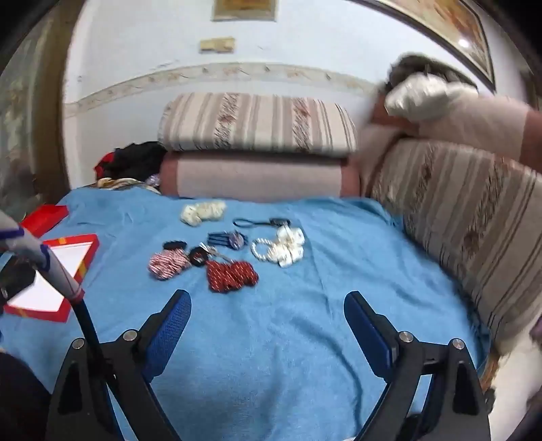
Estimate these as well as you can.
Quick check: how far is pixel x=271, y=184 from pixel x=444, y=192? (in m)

Roughly 0.576 m.

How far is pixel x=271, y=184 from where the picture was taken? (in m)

Roughly 0.739 m.

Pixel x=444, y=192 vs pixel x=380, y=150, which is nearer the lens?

Pixel x=444, y=192.

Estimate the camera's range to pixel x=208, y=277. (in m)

Roughly 0.358 m.

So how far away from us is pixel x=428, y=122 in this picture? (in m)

Roughly 0.460 m.

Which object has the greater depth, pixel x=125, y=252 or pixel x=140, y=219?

Pixel x=140, y=219.

